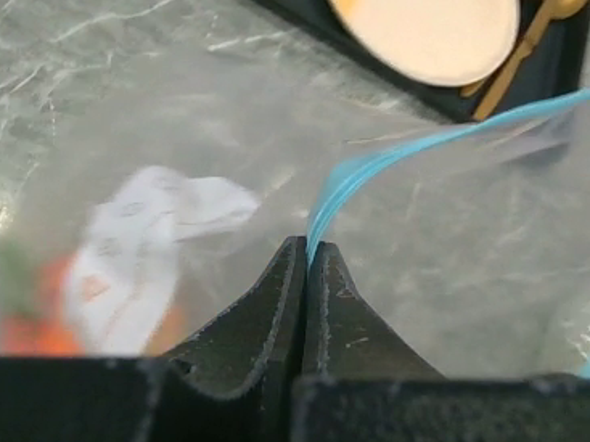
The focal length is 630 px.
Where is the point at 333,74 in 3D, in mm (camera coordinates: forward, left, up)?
(487, -31, 115)

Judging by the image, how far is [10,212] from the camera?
0.38m

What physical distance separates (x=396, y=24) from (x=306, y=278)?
43.5 cm

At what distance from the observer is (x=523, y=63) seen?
0.57 meters

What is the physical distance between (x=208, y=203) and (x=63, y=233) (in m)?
0.09

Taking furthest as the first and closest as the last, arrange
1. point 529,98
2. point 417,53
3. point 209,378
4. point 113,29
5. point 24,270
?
1. point 529,98
2. point 417,53
3. point 113,29
4. point 24,270
5. point 209,378

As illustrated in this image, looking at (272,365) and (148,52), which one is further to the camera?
(148,52)

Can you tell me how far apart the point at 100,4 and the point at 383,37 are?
8.57 inches

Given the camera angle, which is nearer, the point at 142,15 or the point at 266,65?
the point at 142,15

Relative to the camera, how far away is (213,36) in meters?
0.45

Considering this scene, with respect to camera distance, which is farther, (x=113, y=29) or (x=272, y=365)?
(x=113, y=29)

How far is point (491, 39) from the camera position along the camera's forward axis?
54.7cm

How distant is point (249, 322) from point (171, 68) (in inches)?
14.53

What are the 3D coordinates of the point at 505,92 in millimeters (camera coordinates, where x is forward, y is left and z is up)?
(558, -193, 118)

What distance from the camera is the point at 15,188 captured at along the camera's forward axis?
0.38 m

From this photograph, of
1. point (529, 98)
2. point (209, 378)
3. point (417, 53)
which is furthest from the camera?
point (529, 98)

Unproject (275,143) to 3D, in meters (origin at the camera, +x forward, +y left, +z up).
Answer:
(0.457, 0.013, 0.056)

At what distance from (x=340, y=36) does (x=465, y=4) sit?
147 mm

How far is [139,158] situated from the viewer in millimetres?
417

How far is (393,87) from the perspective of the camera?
508 mm

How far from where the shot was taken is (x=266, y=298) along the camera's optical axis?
0.350 ft

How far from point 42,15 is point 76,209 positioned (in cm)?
12.9

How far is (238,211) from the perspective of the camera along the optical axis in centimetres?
43.4
